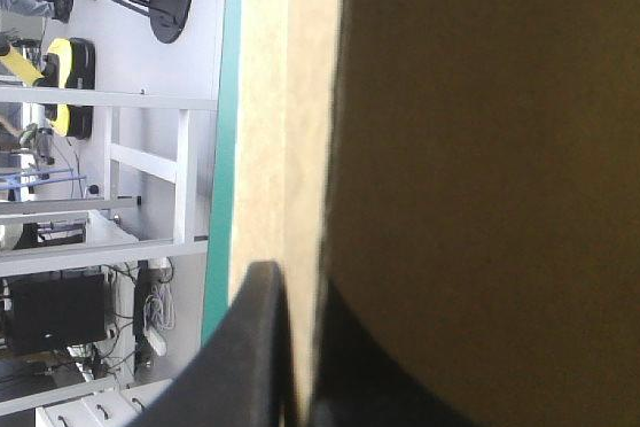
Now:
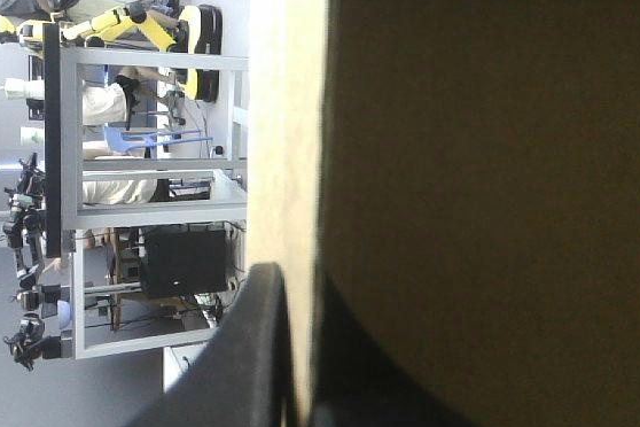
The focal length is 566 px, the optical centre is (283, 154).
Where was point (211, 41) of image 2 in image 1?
[84, 76]
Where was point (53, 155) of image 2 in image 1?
out of view
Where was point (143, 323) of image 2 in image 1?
[8, 384]
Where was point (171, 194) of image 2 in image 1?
[39, 239]
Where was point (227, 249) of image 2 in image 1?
[105, 295]
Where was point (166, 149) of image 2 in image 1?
[32, 191]
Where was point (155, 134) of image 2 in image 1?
[19, 175]
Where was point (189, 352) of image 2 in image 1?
[65, 411]
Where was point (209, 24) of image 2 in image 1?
[81, 58]
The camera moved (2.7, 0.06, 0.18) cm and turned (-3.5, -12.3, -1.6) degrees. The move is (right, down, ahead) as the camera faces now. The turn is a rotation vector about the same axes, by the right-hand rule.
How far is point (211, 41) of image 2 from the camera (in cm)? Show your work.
Same point in image 1: (84, 76)
Lens distortion: small
Corrected for the turn = (84, 76) rotated by (3.5, 12.3, 1.6) degrees = (214, 41)
Shift in x = 214 - 211 = 3 px, too small to triangulate
Depth by eye ≈ 365.2 cm
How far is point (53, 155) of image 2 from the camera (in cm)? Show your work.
Same point in image 1: out of view, so can't triangulate
Depth by eye ≈ 176.4 cm
